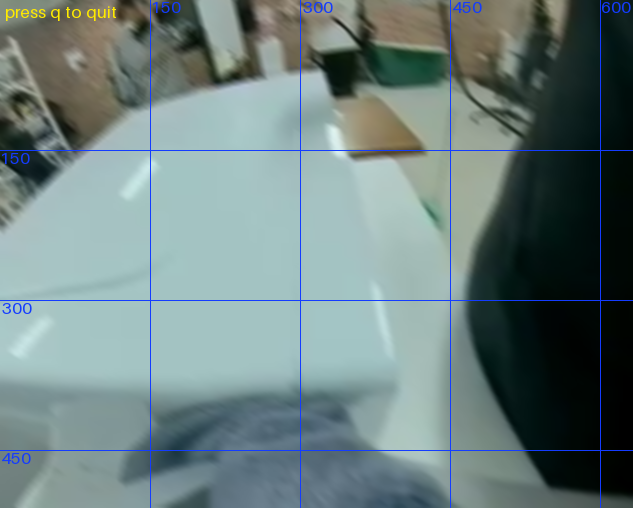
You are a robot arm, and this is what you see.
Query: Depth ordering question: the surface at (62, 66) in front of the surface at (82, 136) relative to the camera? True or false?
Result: True.
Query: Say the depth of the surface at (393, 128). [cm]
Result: 93 cm.
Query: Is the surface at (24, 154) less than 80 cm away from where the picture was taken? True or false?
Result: False.
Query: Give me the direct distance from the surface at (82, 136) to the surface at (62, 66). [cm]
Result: 116 cm.
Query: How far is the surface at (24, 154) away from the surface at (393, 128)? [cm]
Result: 227 cm.
